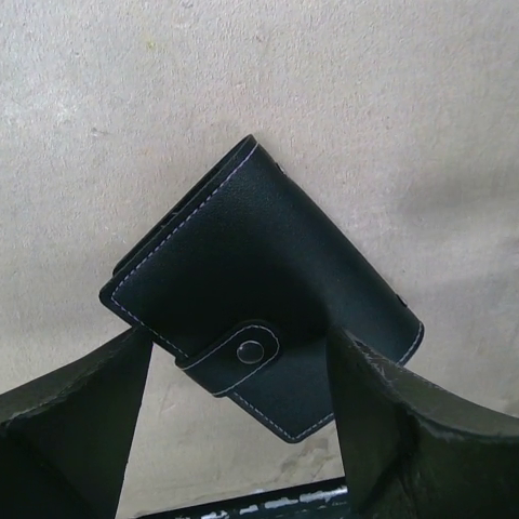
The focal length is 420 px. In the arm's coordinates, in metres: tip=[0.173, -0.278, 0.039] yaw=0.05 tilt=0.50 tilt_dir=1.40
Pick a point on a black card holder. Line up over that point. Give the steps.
Black card holder: pixel (255, 285)
Spot straight below the gripper: (237, 332)
Offset right in the picture ≈ 0.007 m
Offset up in the picture ≈ 0.016 m
Picture right, in the arm's axes = (cos(yaw), sin(yaw)) = (cos(0.05), sin(0.05)) = (0.999, 0.050)
Picture up, in the arm's axes = (-sin(yaw), cos(yaw)) = (-0.050, 0.999)
Move = offset right × picture right + offset up × picture up = 0.007 × (0.999, 0.050) + 0.016 × (-0.050, 0.999) = (0.006, 0.016) m
Target = tip + move = (0.173, -0.278) + (0.006, 0.016) = (0.179, -0.262) m
Length of the move = √(0.006² + 0.016²) = 0.017 m
Already lined up (within 0.02 m)? 0.017 < 0.02, so yes
